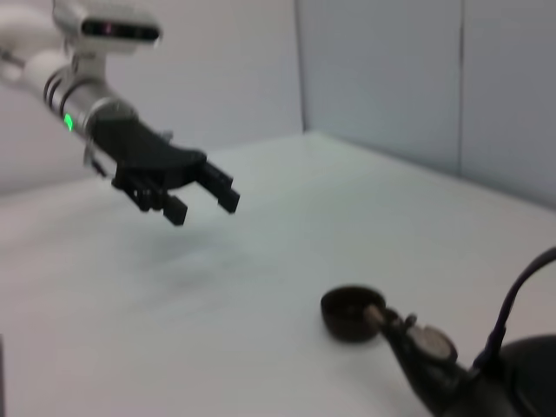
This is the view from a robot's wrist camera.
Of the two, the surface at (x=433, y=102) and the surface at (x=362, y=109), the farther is the surface at (x=362, y=109).
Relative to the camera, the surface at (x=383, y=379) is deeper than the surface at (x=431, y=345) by 2.6 inches.
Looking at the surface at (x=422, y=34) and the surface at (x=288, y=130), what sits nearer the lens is the surface at (x=422, y=34).
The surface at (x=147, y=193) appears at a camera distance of 17.3 inches.
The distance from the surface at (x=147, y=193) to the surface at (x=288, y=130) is 23.6 inches.
